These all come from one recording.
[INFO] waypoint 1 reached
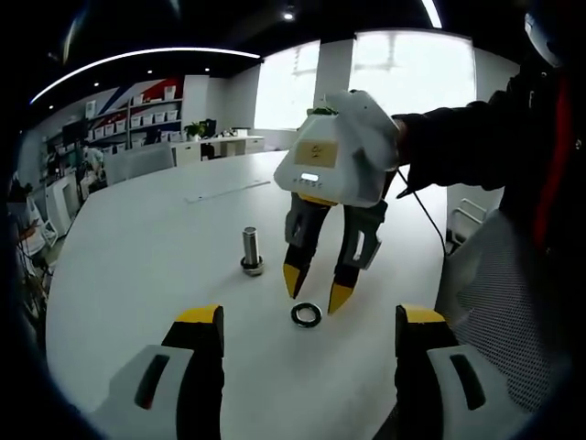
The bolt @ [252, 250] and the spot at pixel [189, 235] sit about 175 mm from each other.
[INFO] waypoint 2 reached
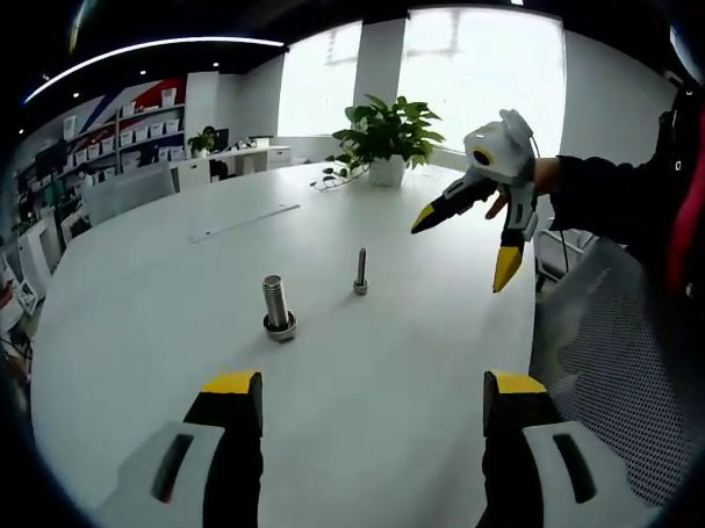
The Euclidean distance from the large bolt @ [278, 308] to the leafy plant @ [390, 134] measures 756 mm.
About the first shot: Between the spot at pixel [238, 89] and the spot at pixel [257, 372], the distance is 5742 mm.
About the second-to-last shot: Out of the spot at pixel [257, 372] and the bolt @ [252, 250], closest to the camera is the spot at pixel [257, 372].
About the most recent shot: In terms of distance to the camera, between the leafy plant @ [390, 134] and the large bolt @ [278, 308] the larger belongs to the leafy plant.
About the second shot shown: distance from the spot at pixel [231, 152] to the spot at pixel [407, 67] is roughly 2474 mm
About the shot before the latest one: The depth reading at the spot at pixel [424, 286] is 261 mm.
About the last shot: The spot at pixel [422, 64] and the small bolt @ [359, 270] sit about 3059 mm from each other.
